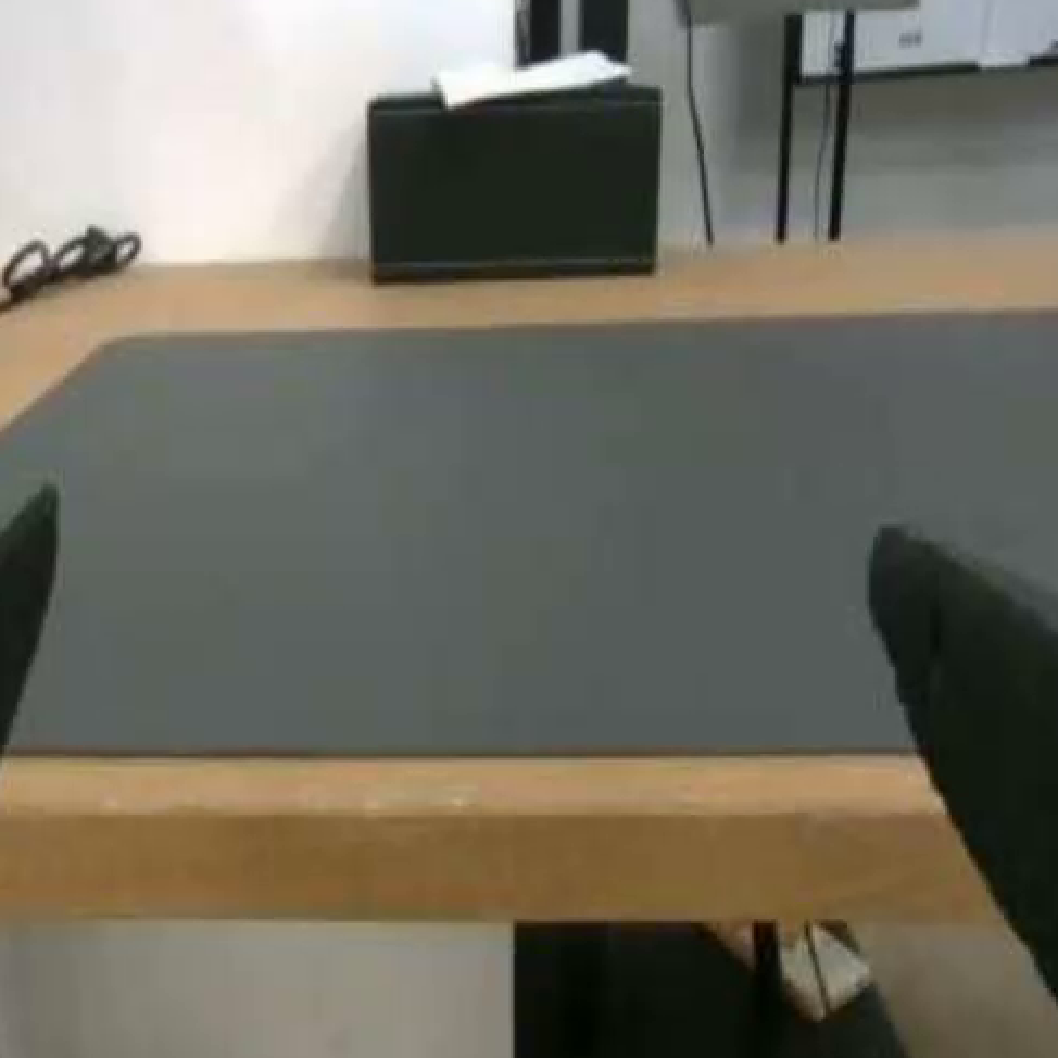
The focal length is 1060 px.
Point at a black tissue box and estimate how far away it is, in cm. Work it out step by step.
Pixel: (511, 187)
Opposite edges: (371, 188), (659, 177)
Size in the image = √((659 - 371)² + (188 - 177)²) = 288 px
Physical size ≈ 20.3 cm
Depth = focal length × physical size / size in the image = 1060 × 20.3 / 288 = 74.7 cm
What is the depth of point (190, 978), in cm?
110.8
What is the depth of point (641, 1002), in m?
1.283
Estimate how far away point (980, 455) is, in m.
0.415
